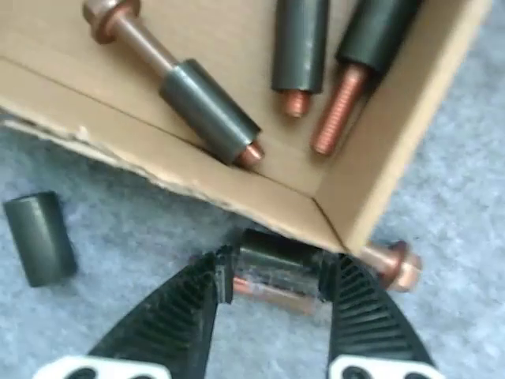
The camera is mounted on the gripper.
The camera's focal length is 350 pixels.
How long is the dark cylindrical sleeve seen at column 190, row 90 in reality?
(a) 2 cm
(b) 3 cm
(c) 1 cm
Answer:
b
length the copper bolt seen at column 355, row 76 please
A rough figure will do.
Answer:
3 cm
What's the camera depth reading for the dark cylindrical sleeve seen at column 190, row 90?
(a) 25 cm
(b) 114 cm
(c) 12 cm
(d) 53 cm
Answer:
c
